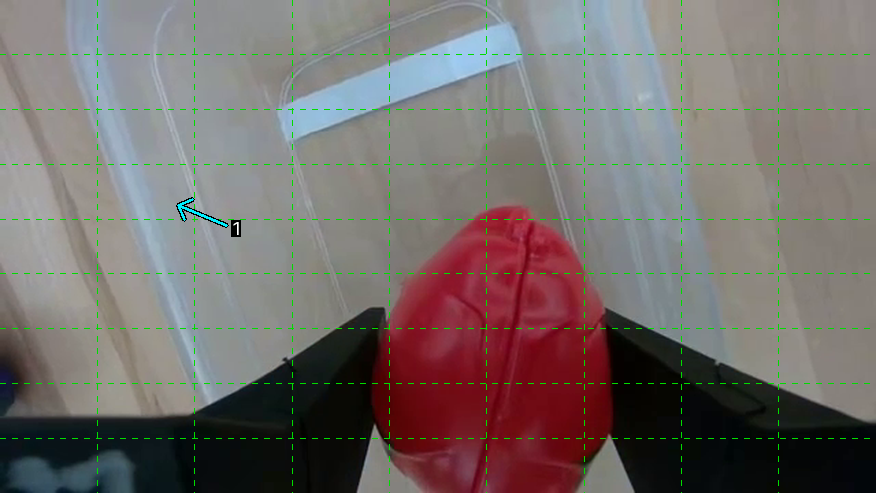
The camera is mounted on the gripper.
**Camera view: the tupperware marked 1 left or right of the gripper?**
left

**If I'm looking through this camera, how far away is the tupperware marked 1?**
16.4 cm

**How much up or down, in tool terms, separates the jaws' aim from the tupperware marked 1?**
up by 1.3 cm

